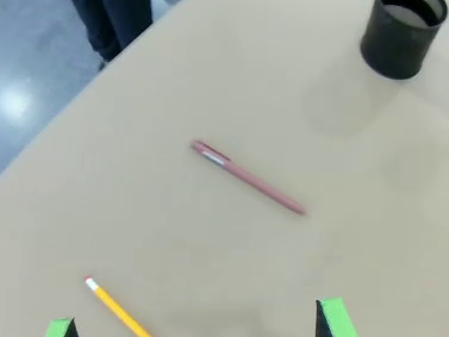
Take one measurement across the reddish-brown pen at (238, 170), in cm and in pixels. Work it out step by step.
Physical size: about 14.3 cm
Endpoints: (192, 141), (305, 214)
Size in the image = sqrt((305 - 192)^2 + (214 - 141)^2) = 135 px
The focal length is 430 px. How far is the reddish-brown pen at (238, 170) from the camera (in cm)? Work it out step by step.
Depth = focal length * physical size / size in the image = 430 * 14.3 / 135 = 45.5 cm
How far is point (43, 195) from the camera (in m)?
0.474
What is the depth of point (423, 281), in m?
0.395
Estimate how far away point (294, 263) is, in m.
0.419
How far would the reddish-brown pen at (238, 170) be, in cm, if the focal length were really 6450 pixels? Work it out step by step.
Depth = focal length * physical size / size in the image = 6450 * 14.3 / 135 = 683.2 cm
